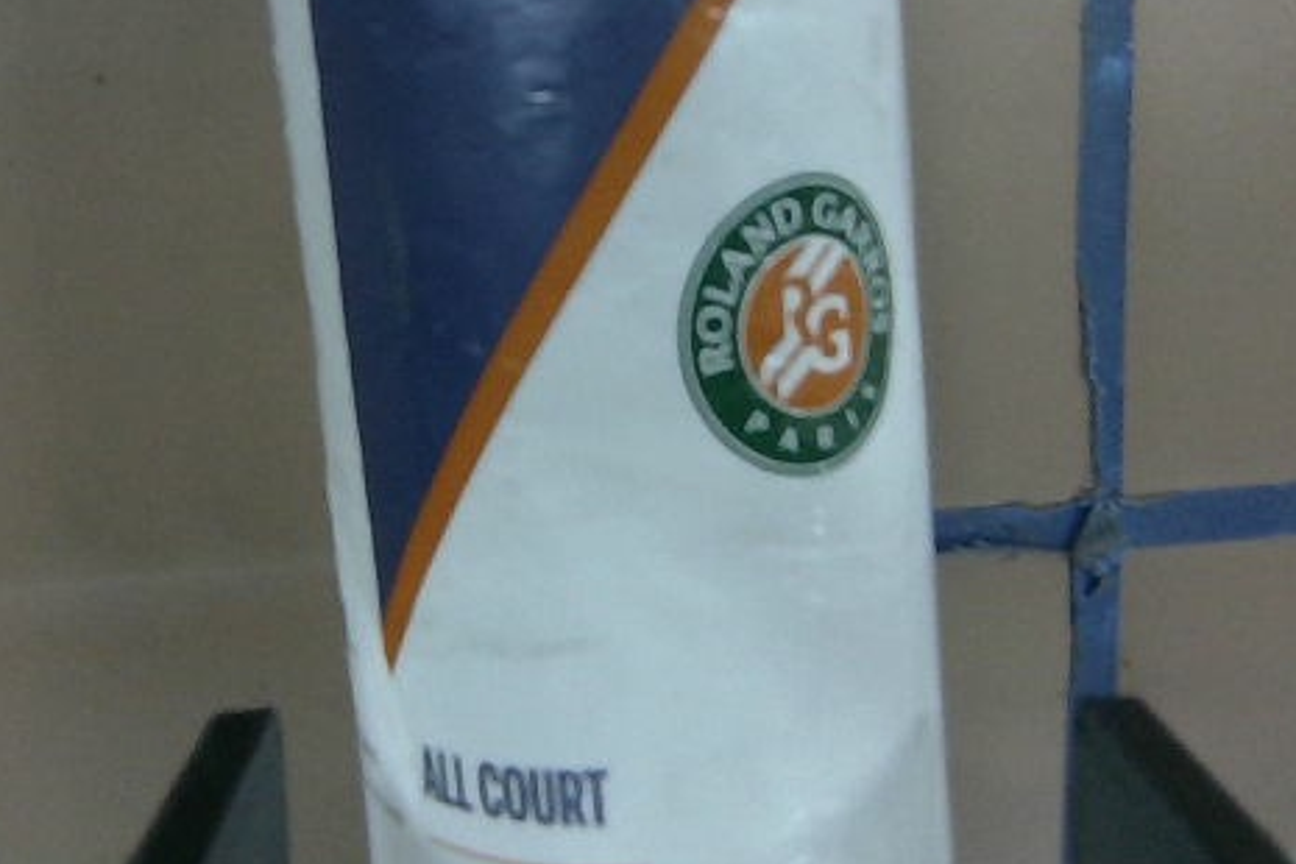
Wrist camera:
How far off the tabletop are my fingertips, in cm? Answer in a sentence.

The drop is 5 centimetres.

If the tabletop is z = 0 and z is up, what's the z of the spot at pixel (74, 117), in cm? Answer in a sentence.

It's 0 centimetres up.

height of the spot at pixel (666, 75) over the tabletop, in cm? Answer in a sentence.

Its height is 8 centimetres.

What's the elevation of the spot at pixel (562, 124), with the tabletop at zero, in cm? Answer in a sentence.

It's 8 centimetres up.

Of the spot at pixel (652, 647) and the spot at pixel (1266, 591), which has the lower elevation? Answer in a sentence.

The spot at pixel (1266, 591) is lower.

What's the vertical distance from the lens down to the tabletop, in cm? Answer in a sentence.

It's 19 centimetres up.

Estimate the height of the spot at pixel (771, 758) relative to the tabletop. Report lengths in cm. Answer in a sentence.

Its height is 7 centimetres.

